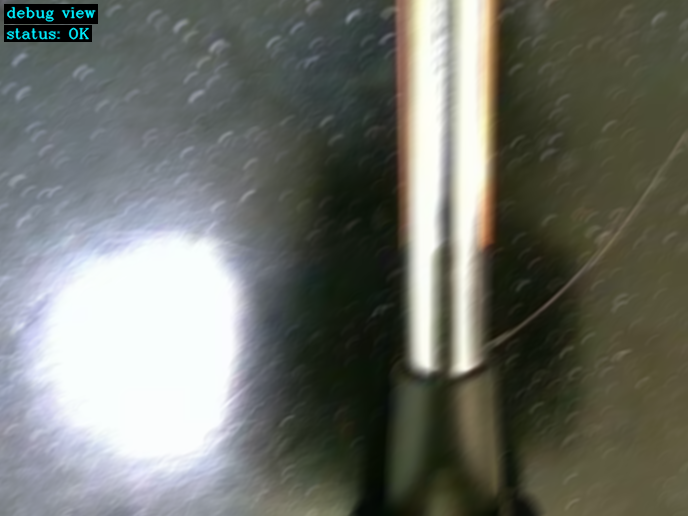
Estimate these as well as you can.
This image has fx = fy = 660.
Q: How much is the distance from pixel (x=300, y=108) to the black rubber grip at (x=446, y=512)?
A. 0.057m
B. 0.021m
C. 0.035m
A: A
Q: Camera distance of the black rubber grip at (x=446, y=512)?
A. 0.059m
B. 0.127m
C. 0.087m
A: C
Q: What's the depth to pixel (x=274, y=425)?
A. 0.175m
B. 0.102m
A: B
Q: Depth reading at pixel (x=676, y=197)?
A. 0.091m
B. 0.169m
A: A
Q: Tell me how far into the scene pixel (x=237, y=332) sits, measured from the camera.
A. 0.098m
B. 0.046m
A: A
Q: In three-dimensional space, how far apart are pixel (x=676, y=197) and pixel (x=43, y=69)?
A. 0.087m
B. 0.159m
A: A
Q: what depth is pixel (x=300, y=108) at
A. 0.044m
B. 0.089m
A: B
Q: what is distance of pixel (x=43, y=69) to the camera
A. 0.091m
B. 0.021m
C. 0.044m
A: A
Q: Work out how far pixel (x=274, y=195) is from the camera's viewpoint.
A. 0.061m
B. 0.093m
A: B
